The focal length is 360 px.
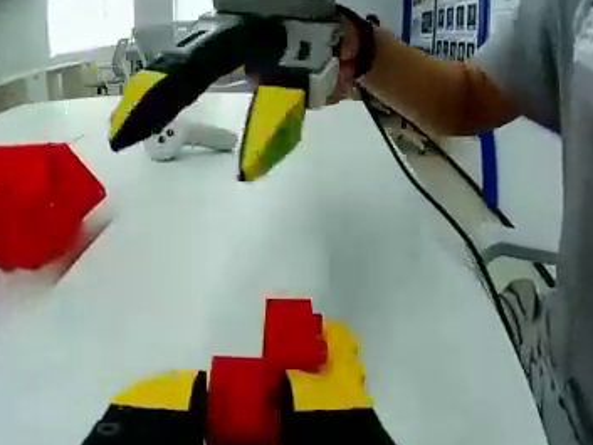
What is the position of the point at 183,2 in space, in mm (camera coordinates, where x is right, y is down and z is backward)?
(-1185, -2527, -3380)

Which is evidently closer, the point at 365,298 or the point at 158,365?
the point at 158,365

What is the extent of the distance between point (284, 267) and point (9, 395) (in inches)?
8.50

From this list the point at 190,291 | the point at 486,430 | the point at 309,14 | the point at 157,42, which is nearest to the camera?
the point at 486,430

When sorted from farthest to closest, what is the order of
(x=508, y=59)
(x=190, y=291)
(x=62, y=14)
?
(x=62, y=14) → (x=508, y=59) → (x=190, y=291)

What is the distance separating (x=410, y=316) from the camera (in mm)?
236

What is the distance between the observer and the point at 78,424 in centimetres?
13.8

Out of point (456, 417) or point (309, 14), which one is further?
point (309, 14)

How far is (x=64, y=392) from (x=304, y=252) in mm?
209

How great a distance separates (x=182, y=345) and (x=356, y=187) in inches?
11.29

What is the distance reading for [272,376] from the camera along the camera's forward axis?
0.116 metres

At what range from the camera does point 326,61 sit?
0.178 metres

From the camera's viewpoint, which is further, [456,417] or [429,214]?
[429,214]

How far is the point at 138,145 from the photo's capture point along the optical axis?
51.7cm

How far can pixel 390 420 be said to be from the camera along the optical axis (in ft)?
0.542

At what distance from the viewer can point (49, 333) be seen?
185mm

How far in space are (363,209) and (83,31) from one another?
15.474ft

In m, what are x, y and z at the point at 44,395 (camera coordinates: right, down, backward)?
(-0.135, 0.101, -0.146)

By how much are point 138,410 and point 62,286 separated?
0.201 m

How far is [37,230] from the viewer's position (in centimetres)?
22.8

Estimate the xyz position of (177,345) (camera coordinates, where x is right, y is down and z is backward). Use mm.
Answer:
(-69, 75, -198)

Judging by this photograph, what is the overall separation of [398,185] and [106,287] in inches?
13.76

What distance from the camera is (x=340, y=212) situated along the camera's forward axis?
36.3 centimetres
